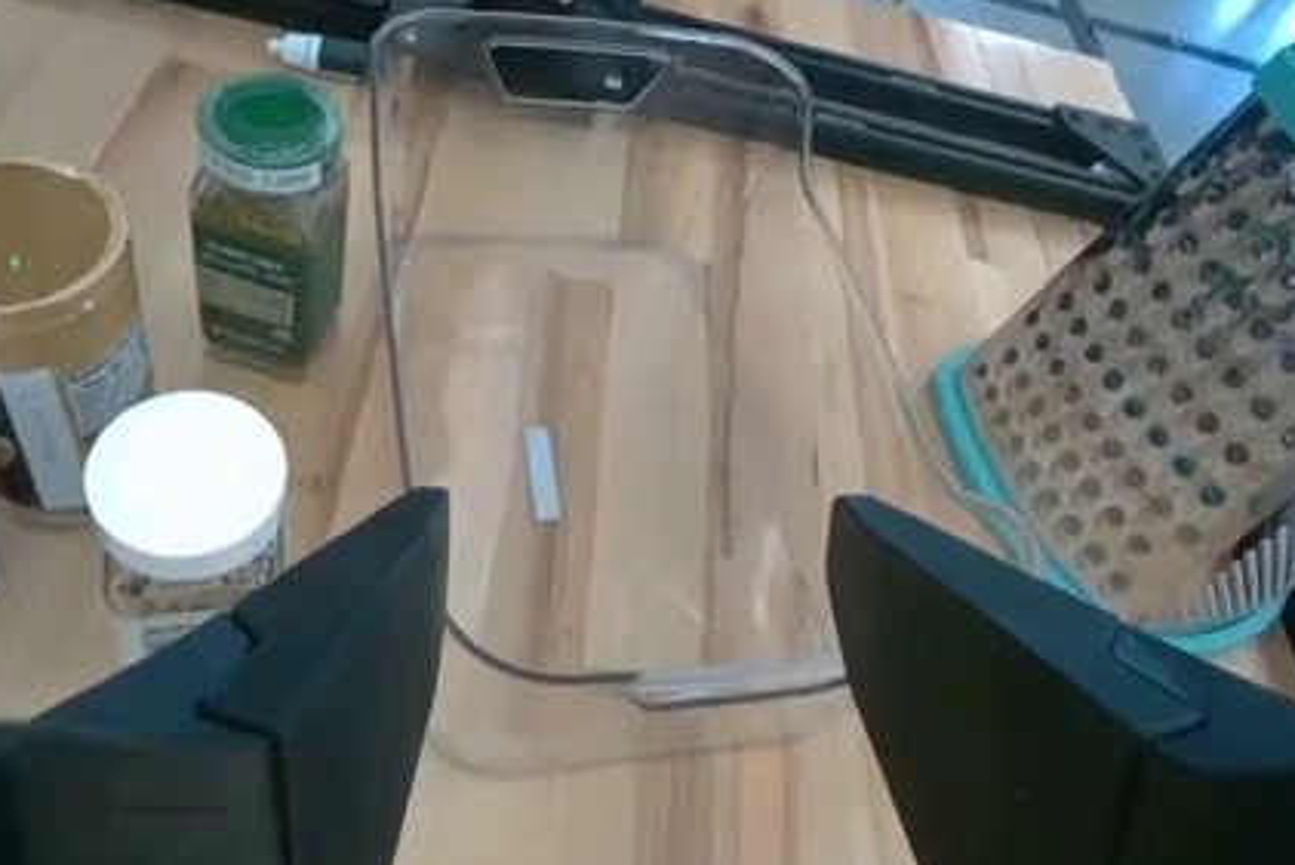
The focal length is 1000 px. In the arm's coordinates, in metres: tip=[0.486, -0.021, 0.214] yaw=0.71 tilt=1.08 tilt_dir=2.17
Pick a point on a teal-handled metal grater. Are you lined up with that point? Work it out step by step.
Teal-handled metal grater: pixel (1253, 383)
Going straight down, the gripper lands: below the image
Error right in the image ≈ 0.237 m
Error up in the image ≈ 0.147 m
Image right, in the arm's axes = (cos(yaw), sin(yaw)) = (cos(0.71), sin(0.71)) = (0.758, 0.652)
Image up, in the arm's axes = (-sin(yaw), cos(yaw)) = (-0.652, 0.758)
Move = error right * image right + error up * image up = 0.237 * (0.758, 0.652) + 0.147 * (-0.652, 0.758) = (0.084, 0.266) m
Target = tip + move = (0.486, -0.021) + (0.084, 0.266) = (0.570, 0.245) m
Length of the move = sqrt(0.084^2 + 0.266^2) = 0.279 m
Lined up (within 0.02 m)? 0.279 >= 0.02, so no
